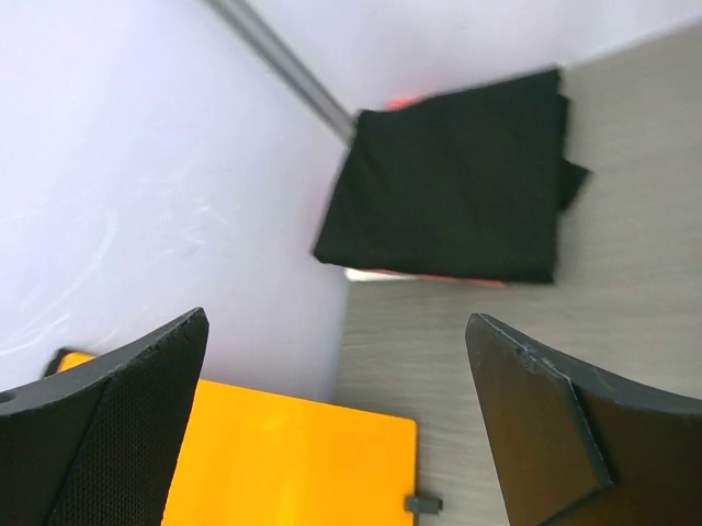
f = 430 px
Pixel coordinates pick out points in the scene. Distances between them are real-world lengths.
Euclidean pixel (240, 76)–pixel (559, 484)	20.7 in.
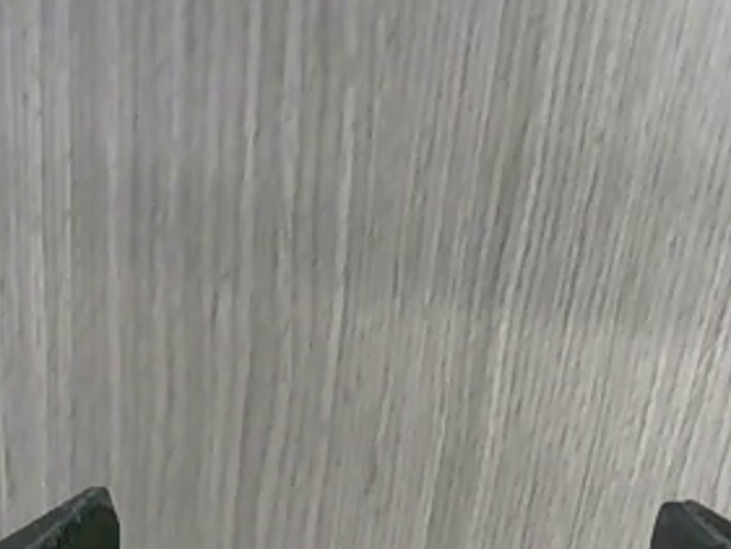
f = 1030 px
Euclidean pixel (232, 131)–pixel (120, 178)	1.1 in.
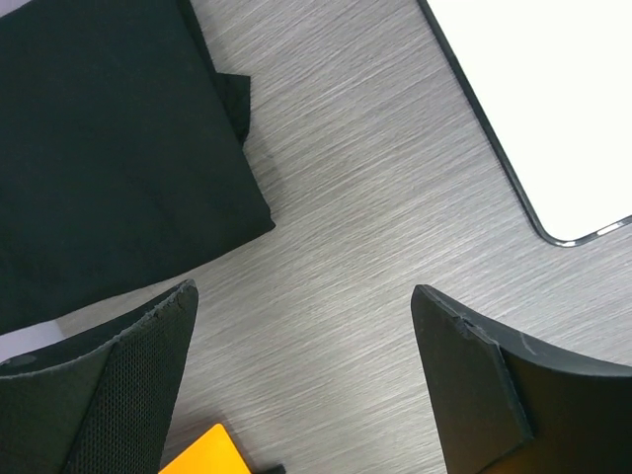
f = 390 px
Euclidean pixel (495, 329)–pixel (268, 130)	11.2 in.
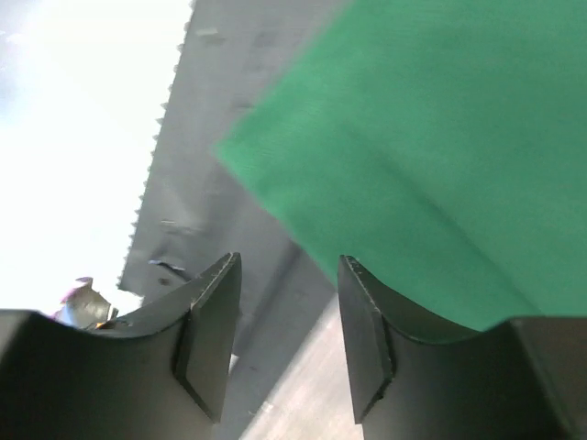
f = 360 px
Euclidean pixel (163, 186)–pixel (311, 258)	4.0 in.
